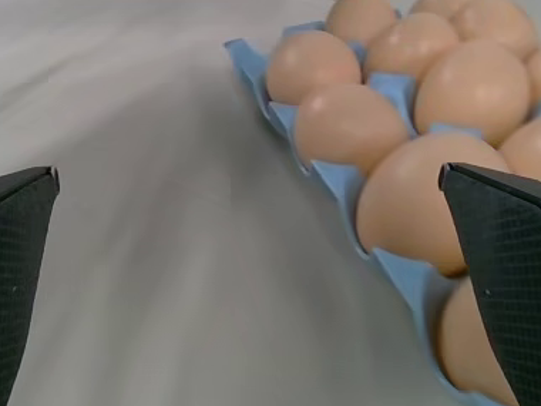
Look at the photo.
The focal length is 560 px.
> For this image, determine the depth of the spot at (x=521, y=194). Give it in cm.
8.3 centimeters.
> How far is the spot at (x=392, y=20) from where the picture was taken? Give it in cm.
30.0 centimeters.
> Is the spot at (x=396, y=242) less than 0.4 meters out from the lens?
Yes.
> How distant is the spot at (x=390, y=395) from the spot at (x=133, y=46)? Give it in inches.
12.1 inches.
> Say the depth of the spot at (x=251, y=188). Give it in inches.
9.9 inches.
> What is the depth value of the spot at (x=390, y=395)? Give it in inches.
6.7 inches.
